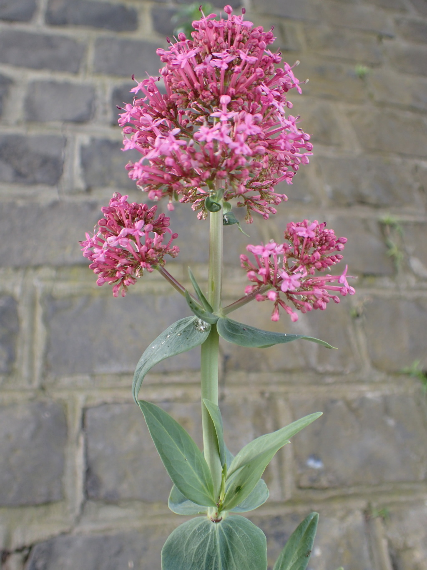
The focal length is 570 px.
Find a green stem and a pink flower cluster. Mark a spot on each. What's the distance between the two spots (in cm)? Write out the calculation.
Green stem: pixel (212, 350), depth ≈ 22.1 cm
Pink flower cluster: pixel (216, 120), depth ≈ 20.5 cm
Offset across the image ≈ 8.5 cm
Depth offset = 22.1 - 20.5 = 1.6 cm
Distance = sqrt(offset across the image^2 + depth offset^2) = sqrt(8.5^2 + 1.6^2) = 8.6 cm
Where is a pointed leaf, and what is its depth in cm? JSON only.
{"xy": [257, 335], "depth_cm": 20.7}
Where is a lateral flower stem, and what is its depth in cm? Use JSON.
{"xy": [244, 300], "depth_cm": 21.2}
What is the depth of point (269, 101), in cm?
20.4
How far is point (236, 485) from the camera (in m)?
0.23
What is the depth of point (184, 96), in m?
0.21
